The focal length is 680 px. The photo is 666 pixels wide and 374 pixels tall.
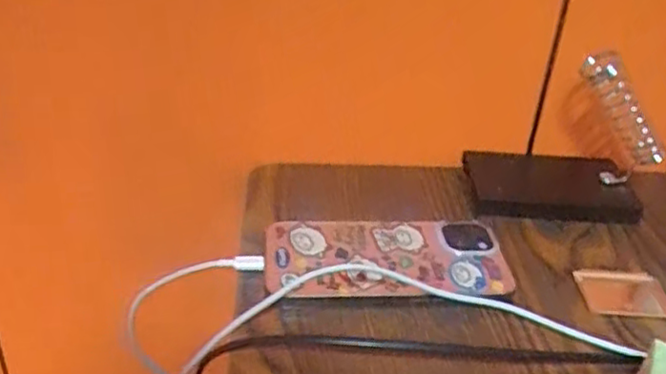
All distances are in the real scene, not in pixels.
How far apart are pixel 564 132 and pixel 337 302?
0.725 ft

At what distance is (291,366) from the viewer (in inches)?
13.41

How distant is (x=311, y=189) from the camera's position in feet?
1.533

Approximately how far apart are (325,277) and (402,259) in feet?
0.163

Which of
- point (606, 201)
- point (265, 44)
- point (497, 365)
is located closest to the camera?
point (265, 44)

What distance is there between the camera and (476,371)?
33.9cm

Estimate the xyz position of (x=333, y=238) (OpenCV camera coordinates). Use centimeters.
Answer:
(0.0, 3.1, 40.5)

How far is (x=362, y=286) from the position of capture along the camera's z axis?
1.208 ft

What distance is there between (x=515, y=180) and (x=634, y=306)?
4.56 inches

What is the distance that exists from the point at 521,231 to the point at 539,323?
0.072 m

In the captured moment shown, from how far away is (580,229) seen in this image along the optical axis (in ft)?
1.407

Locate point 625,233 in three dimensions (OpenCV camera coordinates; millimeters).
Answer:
(186, 29, 430)

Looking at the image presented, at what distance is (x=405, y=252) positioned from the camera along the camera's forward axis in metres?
0.392

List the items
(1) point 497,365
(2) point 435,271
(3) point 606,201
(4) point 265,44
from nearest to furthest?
(4) point 265,44
(1) point 497,365
(2) point 435,271
(3) point 606,201

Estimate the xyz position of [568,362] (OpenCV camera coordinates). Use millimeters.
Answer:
(120, 89, 346)

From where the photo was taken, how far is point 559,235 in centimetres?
42.3

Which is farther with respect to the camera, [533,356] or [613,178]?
[613,178]

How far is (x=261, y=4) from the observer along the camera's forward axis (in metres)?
0.247

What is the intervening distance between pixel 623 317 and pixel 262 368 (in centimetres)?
19.8

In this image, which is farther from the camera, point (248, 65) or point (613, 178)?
point (613, 178)

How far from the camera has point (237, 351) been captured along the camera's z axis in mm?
345
